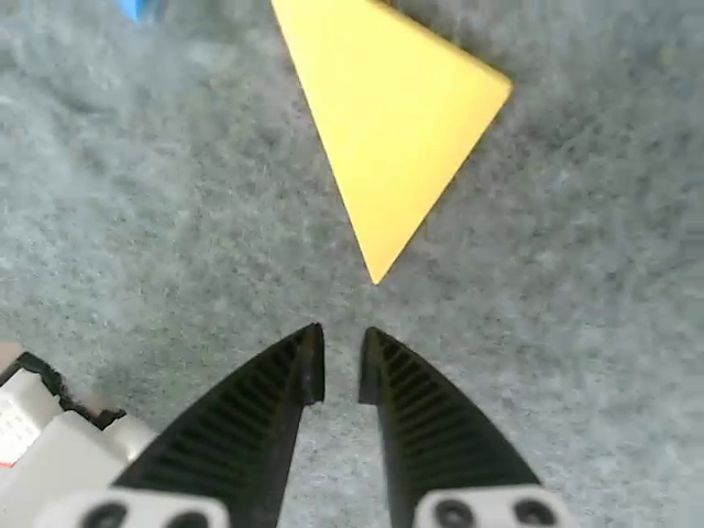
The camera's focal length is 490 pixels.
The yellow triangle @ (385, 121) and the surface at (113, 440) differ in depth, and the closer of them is the yellow triangle @ (385, 121).
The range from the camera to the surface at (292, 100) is 14.0 centimetres.
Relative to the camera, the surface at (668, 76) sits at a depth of 12.0 centimetres.
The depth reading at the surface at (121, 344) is 20.6 centimetres.
